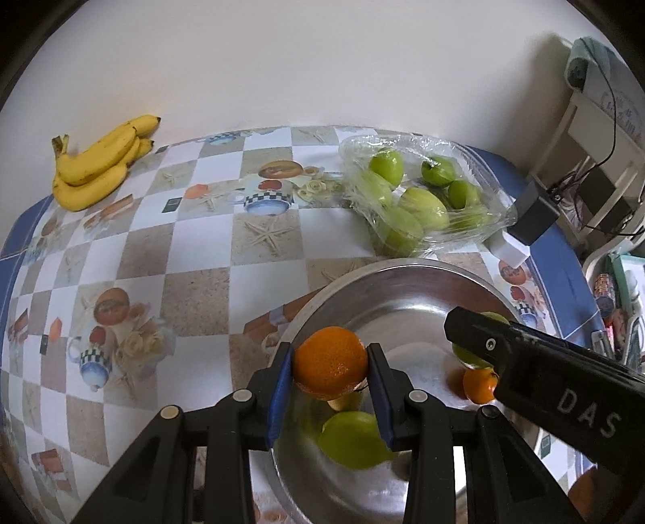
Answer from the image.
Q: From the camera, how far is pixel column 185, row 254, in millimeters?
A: 208 mm
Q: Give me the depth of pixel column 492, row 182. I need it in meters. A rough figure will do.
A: 0.32 m
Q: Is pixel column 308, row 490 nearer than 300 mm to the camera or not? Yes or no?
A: yes
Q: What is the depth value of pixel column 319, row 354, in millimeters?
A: 104 mm
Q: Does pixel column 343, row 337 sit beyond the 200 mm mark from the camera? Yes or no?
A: no
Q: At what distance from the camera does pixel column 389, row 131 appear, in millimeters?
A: 350 mm
